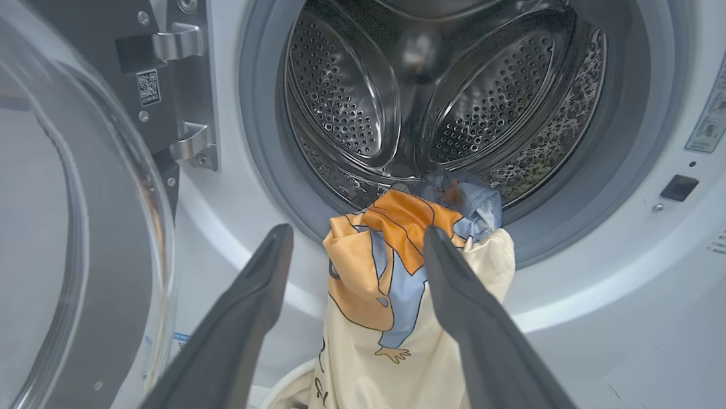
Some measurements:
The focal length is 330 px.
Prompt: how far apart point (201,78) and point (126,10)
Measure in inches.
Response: roughly 2.8 inches

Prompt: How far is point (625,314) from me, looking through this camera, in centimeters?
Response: roughly 32.9 centimeters

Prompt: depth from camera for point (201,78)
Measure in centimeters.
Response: roughly 24.6 centimeters

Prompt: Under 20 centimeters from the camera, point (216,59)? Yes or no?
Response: no

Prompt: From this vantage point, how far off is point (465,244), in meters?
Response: roughly 0.305 meters

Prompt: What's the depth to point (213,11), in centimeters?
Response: roughly 22.2 centimeters

